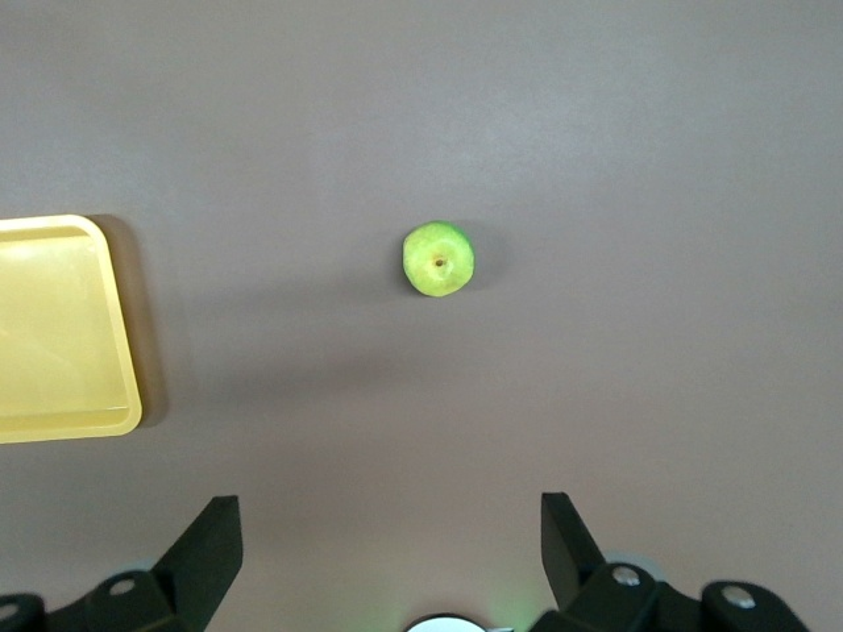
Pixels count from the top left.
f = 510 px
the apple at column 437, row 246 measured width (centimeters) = 7.3
